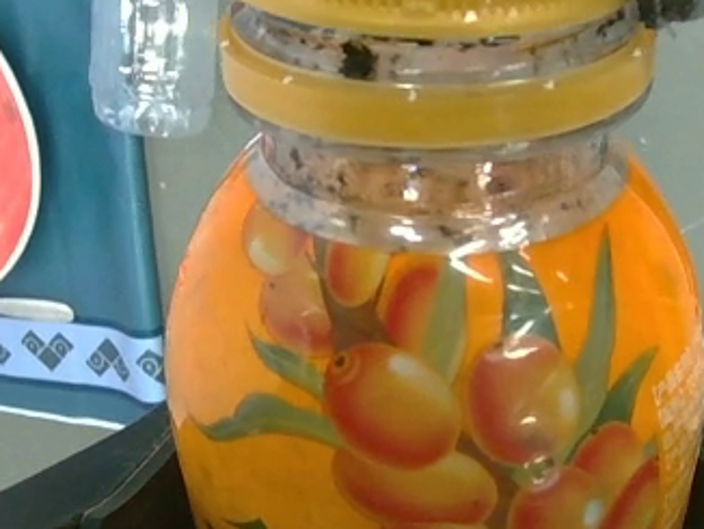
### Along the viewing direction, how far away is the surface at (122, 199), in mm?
536 mm

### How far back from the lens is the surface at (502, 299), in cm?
6.9 cm

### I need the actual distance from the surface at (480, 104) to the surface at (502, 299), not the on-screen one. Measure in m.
0.016 m

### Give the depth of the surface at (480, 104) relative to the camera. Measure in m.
0.065 m

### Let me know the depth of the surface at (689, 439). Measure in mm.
82 mm

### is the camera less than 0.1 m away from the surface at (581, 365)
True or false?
true

